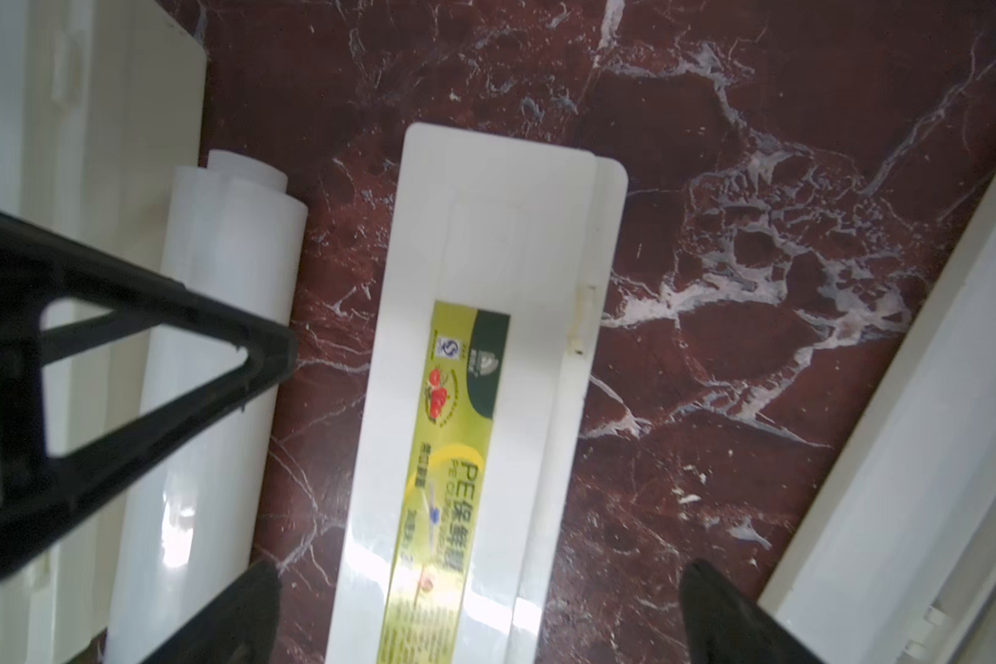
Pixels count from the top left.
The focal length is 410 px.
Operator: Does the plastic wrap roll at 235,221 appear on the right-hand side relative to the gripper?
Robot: No
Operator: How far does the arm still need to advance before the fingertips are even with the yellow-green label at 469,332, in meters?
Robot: I'd say 0.083 meters.
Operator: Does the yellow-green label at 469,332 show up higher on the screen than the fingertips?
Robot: Yes.
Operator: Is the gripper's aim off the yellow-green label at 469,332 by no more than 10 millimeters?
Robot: No
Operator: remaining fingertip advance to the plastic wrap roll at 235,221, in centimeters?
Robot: It's 15.1 centimeters.
